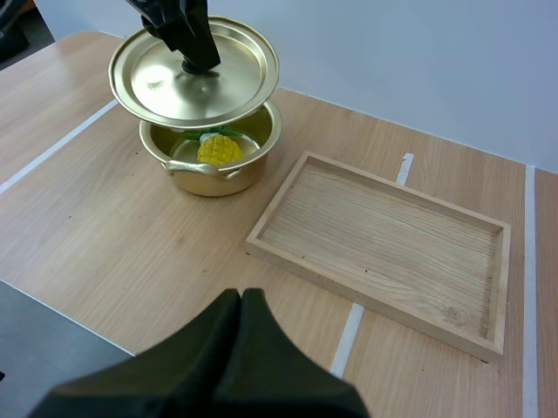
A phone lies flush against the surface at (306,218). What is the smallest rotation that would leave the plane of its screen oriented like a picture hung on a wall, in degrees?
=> 90 degrees
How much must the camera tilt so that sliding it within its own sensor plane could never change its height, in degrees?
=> 37 degrees
